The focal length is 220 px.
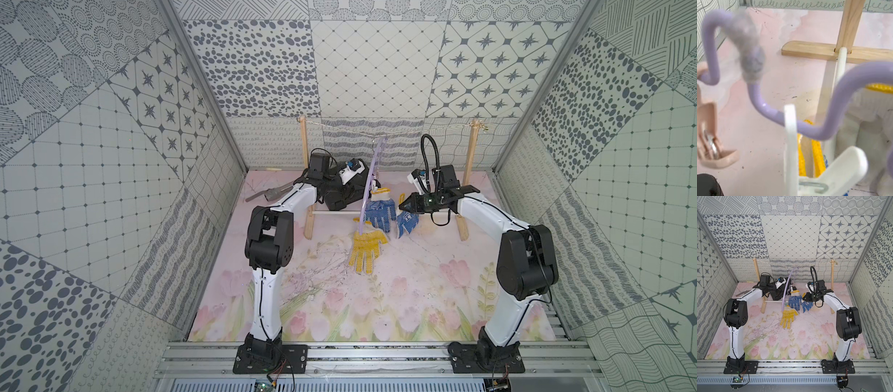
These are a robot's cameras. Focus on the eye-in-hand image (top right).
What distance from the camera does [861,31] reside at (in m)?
0.532

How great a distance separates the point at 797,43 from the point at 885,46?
167 mm

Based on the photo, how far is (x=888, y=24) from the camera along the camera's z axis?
55.1 centimetres

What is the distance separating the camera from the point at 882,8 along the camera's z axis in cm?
67.2

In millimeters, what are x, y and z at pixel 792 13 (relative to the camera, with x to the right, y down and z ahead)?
(-14, -194, 597)

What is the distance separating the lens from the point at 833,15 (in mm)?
586

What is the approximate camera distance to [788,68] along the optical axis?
0.434 meters

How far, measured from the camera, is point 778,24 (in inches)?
21.94

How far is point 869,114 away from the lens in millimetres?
198

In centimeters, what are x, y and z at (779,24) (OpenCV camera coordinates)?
(-4.3, -15.9, 55.4)

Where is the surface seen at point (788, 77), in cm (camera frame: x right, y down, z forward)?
(-1.6, -3.3, 41.7)

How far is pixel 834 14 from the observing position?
59.0 cm

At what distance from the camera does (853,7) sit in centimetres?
38.3

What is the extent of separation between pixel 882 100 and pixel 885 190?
11.5cm
